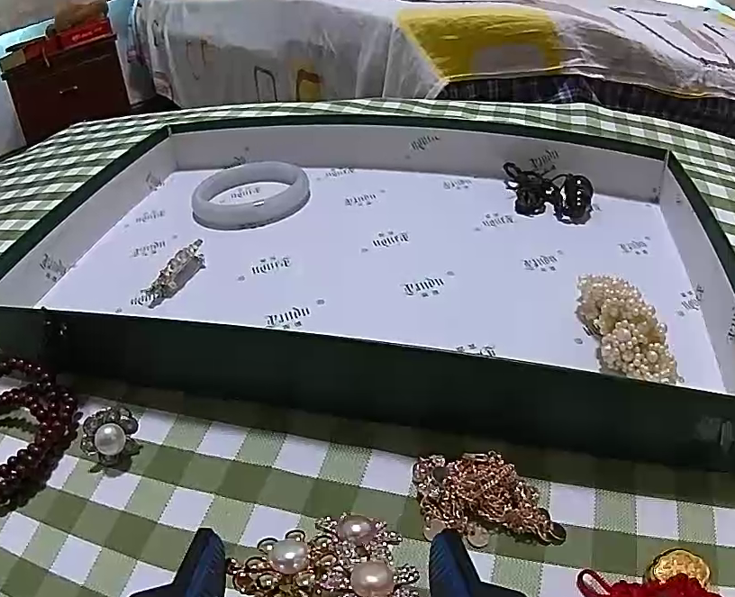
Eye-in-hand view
> Need the closer of point x=21, y=486 and point x=376, y=79 to the camera.
point x=21, y=486
> Point x=51, y=448 is how far from point x=376, y=79?
533 mm
> Estimate the camera's range to point x=51, y=448.
170 mm
> What distance is point x=141, y=197 from the camera at?
341 mm
> How far away from the viewer does point x=1, y=392 sit?
204 mm
> Can you tell how far point x=360, y=13 is from the camera?
596 mm
> Tell me the distance between the camera and point x=441, y=135.
327 mm
